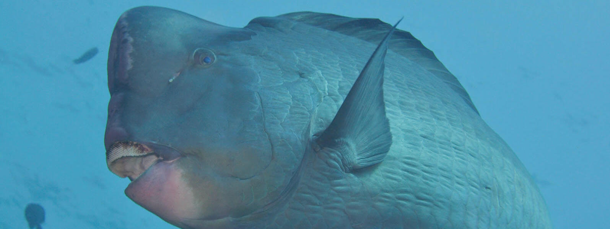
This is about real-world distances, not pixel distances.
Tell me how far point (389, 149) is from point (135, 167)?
104 cm

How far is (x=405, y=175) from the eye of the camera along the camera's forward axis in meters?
1.67

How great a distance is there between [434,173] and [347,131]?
1.79ft

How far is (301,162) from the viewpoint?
1526 millimetres

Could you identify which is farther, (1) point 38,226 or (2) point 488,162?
(1) point 38,226

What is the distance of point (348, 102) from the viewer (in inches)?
52.9

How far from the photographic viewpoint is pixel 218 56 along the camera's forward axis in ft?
5.39

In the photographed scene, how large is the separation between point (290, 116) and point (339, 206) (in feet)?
1.36

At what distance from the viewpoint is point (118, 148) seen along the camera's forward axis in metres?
1.44

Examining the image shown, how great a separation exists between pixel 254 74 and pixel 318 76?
0.31m

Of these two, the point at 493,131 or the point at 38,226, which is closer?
the point at 493,131

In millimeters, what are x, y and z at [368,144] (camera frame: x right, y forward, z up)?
(257, 1542, -122)

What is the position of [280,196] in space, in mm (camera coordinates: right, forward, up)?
(-97, 1513, -324)

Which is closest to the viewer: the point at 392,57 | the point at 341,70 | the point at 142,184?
the point at 142,184

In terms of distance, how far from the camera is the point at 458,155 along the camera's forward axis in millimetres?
1873

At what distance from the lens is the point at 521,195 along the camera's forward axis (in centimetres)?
213

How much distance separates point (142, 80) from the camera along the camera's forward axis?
1481mm

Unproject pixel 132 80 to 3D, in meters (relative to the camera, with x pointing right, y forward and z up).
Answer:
(-0.67, 1.48, 0.13)

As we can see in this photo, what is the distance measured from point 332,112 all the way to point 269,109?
289 millimetres

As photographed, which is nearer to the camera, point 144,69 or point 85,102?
point 144,69

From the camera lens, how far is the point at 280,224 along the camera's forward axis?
5.00 ft

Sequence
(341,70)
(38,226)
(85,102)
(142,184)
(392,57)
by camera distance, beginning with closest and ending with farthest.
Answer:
(142,184) < (341,70) < (392,57) < (85,102) < (38,226)

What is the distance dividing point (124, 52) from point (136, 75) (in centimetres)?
12
